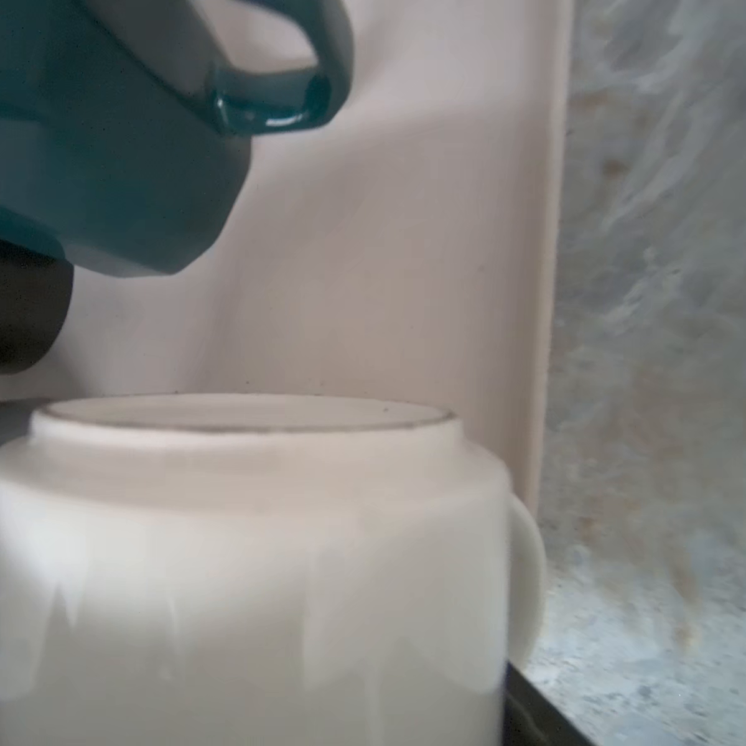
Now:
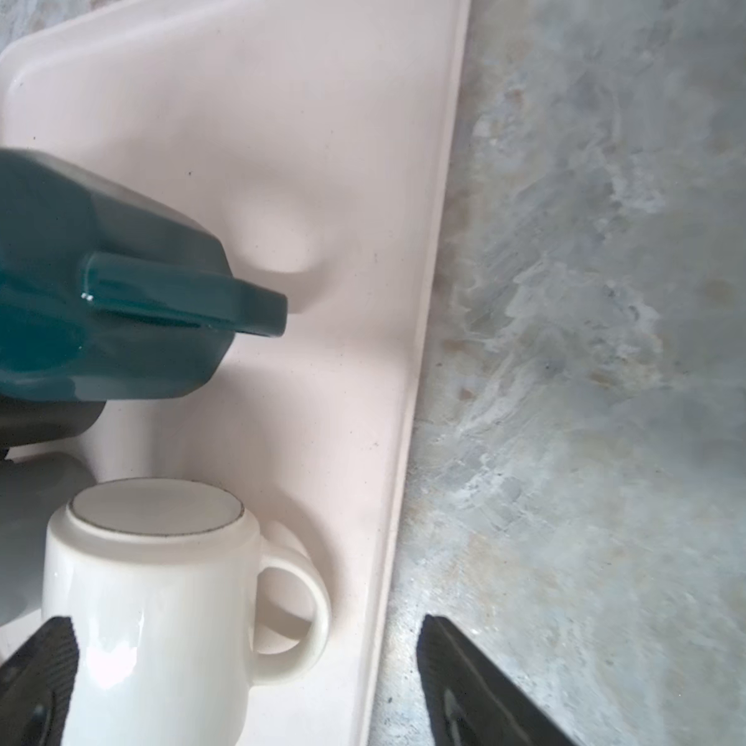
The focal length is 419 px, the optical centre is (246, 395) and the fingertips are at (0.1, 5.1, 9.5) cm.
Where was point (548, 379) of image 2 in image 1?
[743, 112]
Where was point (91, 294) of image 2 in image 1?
out of view
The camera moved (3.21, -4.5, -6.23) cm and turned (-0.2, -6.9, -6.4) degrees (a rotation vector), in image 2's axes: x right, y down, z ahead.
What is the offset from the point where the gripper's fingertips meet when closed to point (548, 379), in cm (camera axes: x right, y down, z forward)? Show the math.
Match in image 1: (743, 112)
Lens distortion: small
With the camera's turn undone = (743, 112) rotated by (0.2, 6.9, 6.4) degrees = (924, 129)
Disparity in x = 924 - 548 = 376 px
Pixels from centre = 924 - 246 = 678 px
Depth = (focal length · move right - pixels from centre · move ahead) / disparity = (419 · 3.21 - 678 · (-6.23)) / 376 = (1344.99 - (-4223.94)) / 376 = 5568.93 / 376 = 14.8 cm
Right of the camera = (x - centre x) · depth / focal length = (548 - 246) · 14.8 / 419 = 10.7 cm
Down from the camera = (y - centre y) · depth / focal length = (379 - 395) · 14.8 / 419 = -0.6 cm
Offset = (right, down, depth) - fingertips = (10.7, -0.6, 14.8) - (0.1, 5.1, 9.5) = (10.6, -5.7, 5.3) cm
Between the fingers? no
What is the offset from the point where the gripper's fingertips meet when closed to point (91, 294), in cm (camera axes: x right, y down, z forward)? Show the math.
Match in image 1: out of view, so can't triangulate
Depth ≈ 12.4 cm
Right of the camera ≈ -4.6 cm
Down from the camera ≈ -2.8 cm
Offset = (right, down, depth) - fingertips = (-4.6, -2.8, 12.4) - (0.1, 5.1, 9.5) = (-4.7, -7.9, 2.9) cm
Between the fingers? no
